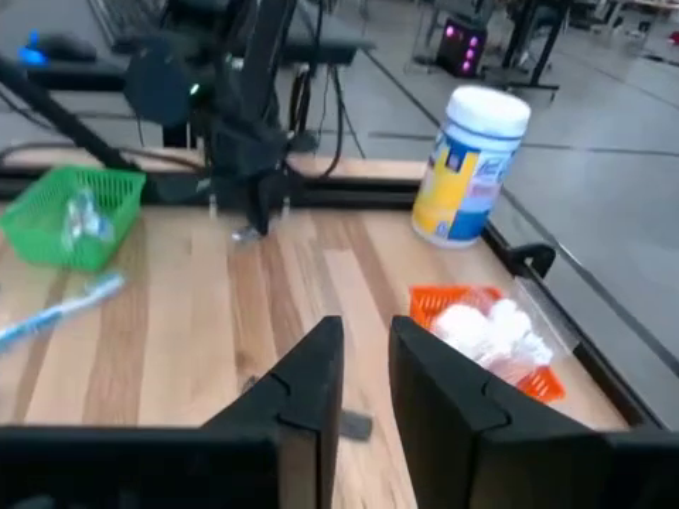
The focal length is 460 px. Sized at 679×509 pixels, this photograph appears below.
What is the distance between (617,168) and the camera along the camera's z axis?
361.9 cm

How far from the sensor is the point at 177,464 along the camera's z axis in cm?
3.5

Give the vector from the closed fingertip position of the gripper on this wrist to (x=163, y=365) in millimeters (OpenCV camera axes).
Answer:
(-178, 89, 332)

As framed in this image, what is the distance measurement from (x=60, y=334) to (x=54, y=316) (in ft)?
0.07

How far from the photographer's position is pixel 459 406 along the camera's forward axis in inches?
2.55

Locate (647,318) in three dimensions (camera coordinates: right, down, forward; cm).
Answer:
(143.4, 30.1, 219.0)

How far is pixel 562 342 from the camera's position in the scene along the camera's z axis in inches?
17.76

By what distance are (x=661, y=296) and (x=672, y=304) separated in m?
0.06

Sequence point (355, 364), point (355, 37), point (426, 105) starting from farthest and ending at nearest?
point (426, 105) → point (355, 37) → point (355, 364)

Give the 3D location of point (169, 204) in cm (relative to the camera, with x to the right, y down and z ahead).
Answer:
(-24.7, -7.2, 65.6)

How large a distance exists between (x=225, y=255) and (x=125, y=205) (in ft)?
0.44

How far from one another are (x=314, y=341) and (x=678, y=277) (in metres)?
3.04

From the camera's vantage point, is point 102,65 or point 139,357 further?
point 102,65

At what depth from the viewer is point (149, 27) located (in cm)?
100.2

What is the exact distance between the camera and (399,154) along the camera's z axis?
3.15 metres

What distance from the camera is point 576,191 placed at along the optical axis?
124.59 inches

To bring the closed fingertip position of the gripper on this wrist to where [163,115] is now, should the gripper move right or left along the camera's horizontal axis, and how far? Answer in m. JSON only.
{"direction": "left", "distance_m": 0.162}

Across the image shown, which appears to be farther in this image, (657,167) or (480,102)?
(657,167)

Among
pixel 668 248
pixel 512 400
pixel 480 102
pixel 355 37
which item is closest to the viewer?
pixel 512 400

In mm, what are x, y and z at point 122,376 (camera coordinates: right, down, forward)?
(-204, 115, 423)

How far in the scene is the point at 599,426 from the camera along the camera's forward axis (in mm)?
486

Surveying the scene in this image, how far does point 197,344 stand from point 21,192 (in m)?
0.35

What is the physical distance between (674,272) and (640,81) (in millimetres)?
4180

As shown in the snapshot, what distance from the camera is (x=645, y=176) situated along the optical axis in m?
3.61

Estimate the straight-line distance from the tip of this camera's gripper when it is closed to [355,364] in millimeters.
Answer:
394

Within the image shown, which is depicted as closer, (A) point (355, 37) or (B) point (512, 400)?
(B) point (512, 400)

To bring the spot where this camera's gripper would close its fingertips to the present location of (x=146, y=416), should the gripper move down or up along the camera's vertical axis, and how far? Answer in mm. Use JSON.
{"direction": "down", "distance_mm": 123}
